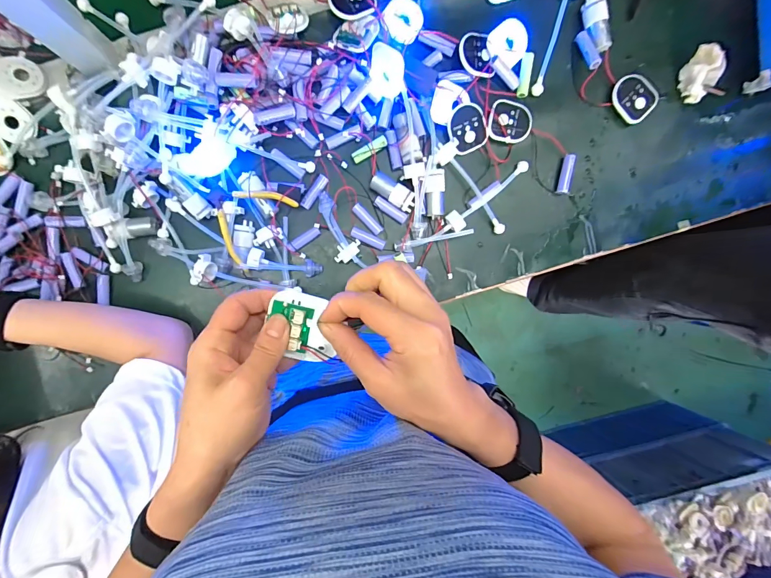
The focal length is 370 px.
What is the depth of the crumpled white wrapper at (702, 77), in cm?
49.8
